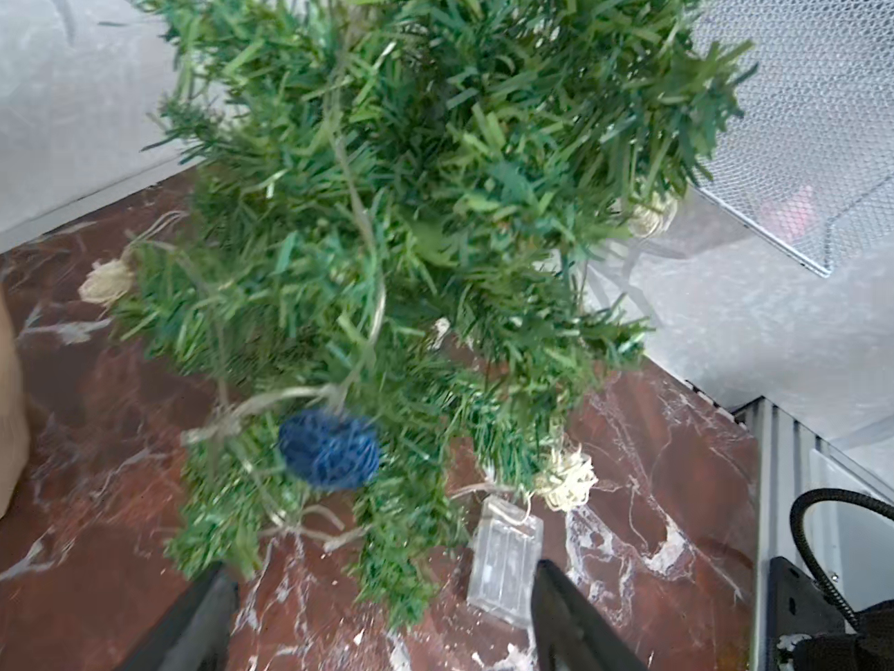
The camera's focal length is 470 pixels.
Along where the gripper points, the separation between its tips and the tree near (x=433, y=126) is 4 inches.
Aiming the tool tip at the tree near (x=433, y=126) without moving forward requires 1 inch to the right and 3 inches up.
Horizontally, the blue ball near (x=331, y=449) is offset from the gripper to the left.
